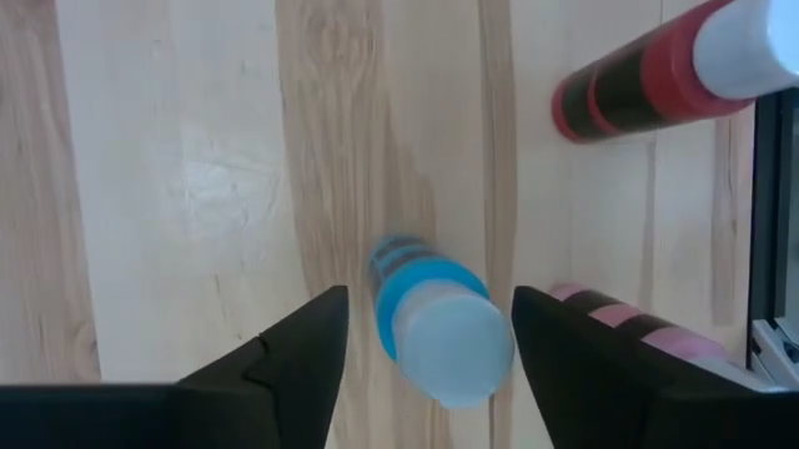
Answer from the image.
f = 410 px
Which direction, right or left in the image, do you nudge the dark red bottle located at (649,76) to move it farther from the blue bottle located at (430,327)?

Right

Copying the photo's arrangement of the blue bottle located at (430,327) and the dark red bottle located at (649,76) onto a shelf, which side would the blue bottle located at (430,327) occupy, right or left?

Left

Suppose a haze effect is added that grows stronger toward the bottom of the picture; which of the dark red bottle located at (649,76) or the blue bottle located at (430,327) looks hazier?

The blue bottle

